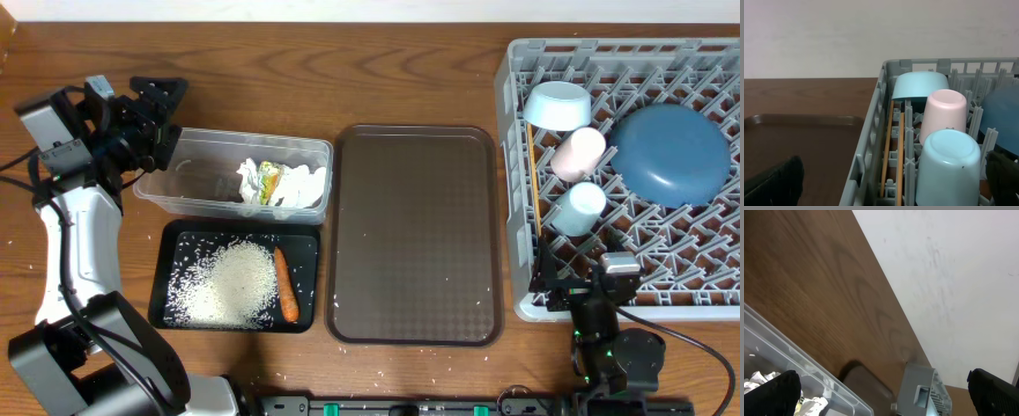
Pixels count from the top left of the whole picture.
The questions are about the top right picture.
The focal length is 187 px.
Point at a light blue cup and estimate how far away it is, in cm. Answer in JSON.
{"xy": [947, 166], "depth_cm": 17.4}
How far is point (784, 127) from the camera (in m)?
0.405
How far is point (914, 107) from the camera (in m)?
0.378
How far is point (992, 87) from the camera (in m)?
0.438
